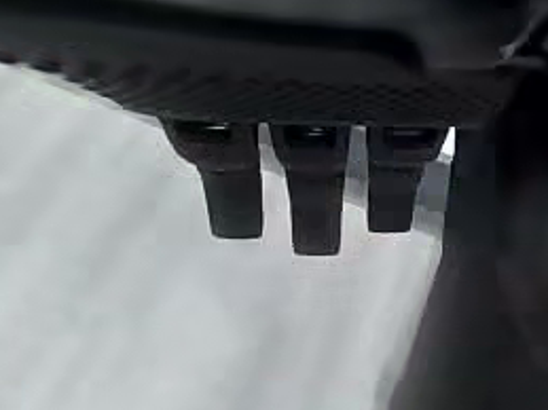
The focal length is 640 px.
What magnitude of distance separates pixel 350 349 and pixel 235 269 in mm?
146

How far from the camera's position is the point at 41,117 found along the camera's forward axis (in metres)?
0.757

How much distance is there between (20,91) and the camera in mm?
772

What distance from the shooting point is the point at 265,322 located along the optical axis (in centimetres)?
65.8

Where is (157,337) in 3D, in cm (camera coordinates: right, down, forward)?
(-10.6, 12.6, 63.0)

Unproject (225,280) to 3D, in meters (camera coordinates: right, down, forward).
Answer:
(-0.048, 0.078, 0.679)

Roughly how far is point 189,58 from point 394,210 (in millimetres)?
97

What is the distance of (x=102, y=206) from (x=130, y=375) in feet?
0.613

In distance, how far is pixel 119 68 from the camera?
0.219ft

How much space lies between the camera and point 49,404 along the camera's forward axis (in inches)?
22.81

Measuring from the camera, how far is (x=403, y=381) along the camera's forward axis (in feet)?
0.264

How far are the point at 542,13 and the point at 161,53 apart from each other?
1.37 inches

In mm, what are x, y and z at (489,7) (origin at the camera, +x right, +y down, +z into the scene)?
(18, -17, 54)

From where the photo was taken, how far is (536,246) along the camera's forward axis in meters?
0.057

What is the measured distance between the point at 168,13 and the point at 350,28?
16 millimetres

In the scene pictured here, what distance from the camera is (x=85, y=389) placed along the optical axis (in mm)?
591

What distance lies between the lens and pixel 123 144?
75.6 cm

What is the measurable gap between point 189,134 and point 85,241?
23.34 inches
